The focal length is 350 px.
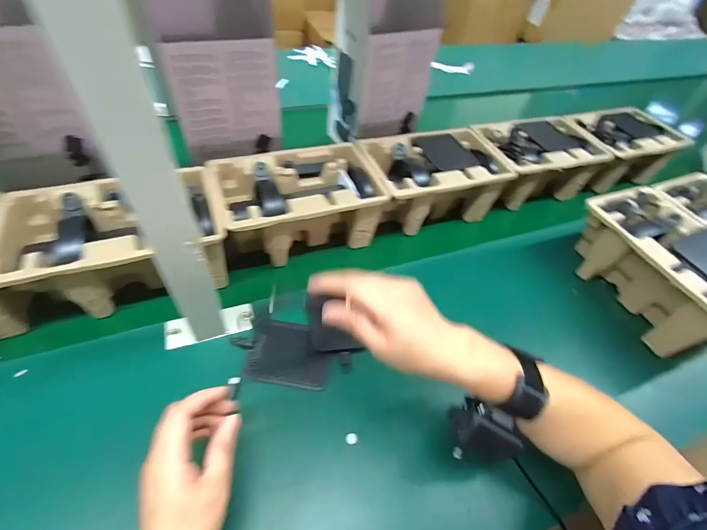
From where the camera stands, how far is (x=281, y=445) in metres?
0.41

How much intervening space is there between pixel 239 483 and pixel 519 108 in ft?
8.83

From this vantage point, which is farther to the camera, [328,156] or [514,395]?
[328,156]

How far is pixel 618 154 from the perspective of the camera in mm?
647

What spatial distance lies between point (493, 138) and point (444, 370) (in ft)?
1.70

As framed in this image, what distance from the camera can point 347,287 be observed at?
29.3 centimetres

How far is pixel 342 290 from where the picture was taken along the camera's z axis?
0.970 feet

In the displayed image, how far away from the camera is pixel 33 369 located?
38.5cm

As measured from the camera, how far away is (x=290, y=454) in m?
0.41

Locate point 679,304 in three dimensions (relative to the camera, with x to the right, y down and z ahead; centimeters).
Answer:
(41.8, 5.1, 44.7)

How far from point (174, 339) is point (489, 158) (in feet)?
1.79

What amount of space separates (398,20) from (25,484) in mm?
827

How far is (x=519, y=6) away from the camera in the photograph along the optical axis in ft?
5.44

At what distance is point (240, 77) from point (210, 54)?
47 millimetres

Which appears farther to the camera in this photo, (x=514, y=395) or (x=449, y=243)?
(x=449, y=243)

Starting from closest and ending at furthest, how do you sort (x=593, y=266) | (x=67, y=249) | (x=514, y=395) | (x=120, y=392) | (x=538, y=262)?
(x=514, y=395) < (x=67, y=249) < (x=120, y=392) < (x=593, y=266) < (x=538, y=262)

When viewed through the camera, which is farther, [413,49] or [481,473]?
[413,49]

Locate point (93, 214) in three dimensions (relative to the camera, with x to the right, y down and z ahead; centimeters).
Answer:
(-31.6, -6.2, 42.3)

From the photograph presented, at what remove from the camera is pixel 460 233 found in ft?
2.11

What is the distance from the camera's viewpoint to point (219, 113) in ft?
1.70

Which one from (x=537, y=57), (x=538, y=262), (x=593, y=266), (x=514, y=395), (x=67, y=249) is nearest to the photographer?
(x=514, y=395)

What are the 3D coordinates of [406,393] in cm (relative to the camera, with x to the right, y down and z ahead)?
(6.8, 16.4, 44.3)

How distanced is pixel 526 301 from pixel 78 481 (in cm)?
64.9
